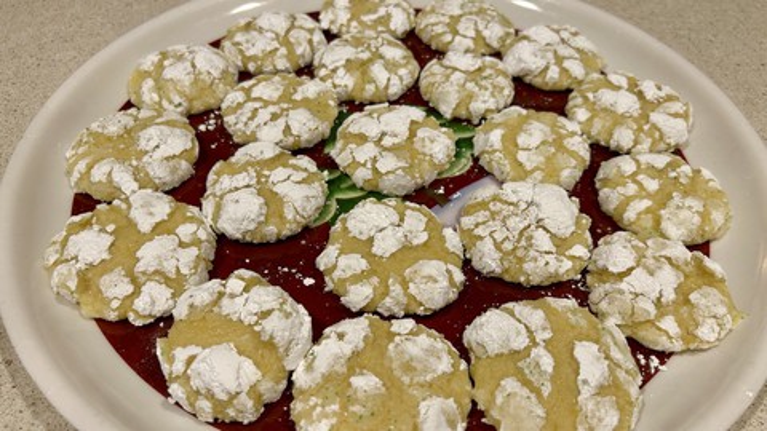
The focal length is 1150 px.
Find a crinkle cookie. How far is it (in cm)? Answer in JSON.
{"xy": [131, 257], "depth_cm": 40.3}
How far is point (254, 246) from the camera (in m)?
0.424
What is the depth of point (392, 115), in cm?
45.2
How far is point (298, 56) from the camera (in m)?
0.487
